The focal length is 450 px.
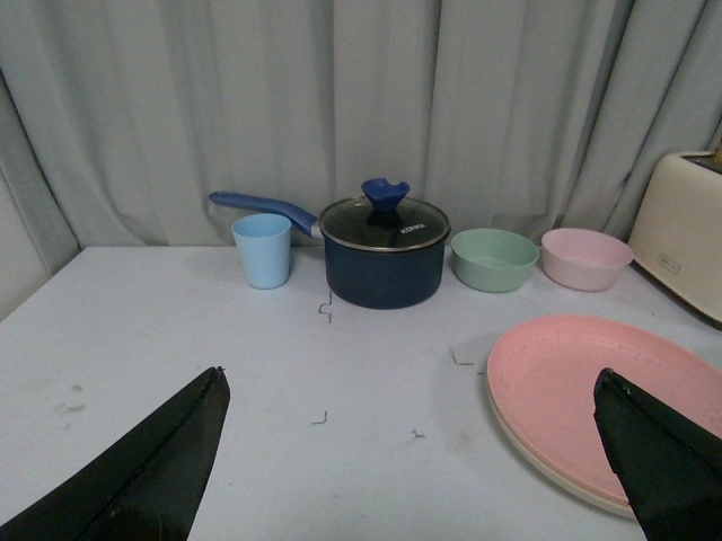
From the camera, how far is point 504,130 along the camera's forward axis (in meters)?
0.588

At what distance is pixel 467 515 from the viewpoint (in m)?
0.337

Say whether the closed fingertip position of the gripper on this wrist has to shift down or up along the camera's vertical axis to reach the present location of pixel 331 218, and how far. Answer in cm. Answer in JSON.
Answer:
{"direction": "up", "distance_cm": 9.8}

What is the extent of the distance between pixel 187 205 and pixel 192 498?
63.1 centimetres

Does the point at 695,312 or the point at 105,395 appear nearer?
the point at 105,395

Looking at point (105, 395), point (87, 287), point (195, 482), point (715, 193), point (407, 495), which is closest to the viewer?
point (195, 482)

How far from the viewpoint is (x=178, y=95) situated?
565 millimetres

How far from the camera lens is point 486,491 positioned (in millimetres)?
353

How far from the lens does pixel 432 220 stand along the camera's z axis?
57.9 cm

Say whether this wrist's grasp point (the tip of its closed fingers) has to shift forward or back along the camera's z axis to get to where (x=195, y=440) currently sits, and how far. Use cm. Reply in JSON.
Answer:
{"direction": "back", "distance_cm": 1.7}

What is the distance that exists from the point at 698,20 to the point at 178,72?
62.3 cm

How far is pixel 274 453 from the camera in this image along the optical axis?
0.387 m

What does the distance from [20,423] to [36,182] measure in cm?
35.9

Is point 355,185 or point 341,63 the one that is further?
point 355,185

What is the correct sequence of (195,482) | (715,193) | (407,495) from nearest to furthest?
(195,482), (407,495), (715,193)

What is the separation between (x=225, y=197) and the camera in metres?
0.644

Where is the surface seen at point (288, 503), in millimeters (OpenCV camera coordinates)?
(-56, 176, 348)

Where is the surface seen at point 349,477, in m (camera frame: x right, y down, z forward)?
(-0.009, 0.164, 0.367)

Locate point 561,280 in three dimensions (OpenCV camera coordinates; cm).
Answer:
(27.8, 0.4, 62.3)

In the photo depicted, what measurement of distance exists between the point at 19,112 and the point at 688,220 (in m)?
0.864

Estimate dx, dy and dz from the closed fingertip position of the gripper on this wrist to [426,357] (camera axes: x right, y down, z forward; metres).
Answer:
(0.064, 0.067, 0.391)

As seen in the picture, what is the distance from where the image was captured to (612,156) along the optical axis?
2.024ft

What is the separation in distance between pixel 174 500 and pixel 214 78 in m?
0.583

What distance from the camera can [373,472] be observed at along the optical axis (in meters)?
0.370

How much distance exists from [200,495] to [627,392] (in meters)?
0.088

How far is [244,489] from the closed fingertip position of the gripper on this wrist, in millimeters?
313

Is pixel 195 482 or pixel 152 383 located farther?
pixel 152 383
